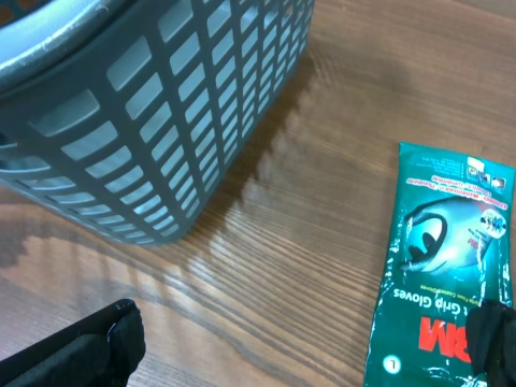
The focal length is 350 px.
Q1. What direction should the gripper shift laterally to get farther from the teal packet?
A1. left

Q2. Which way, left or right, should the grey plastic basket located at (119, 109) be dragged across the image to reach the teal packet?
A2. right

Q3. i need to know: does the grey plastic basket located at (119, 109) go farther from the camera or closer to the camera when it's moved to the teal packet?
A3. farther

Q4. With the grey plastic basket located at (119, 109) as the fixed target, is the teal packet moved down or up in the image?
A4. up

